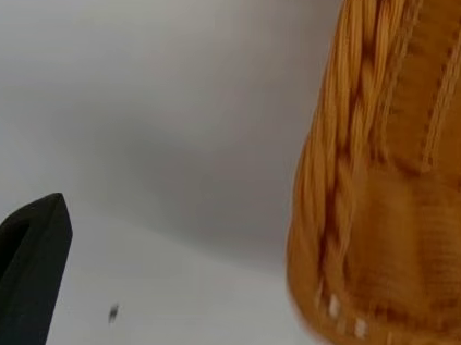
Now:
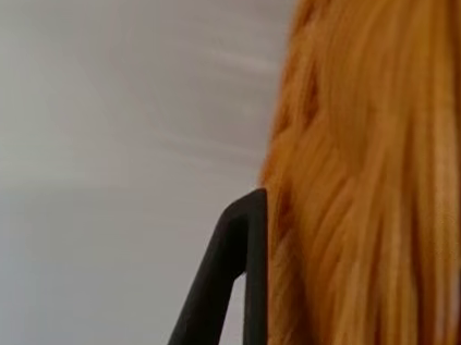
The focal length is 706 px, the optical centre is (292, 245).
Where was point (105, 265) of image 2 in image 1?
hidden
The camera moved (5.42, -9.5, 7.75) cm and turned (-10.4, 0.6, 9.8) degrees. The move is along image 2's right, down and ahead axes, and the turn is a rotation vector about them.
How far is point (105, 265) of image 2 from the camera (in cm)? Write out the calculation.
Match in image 1: hidden, so can't triangulate
Depth ≈ 18.3 cm
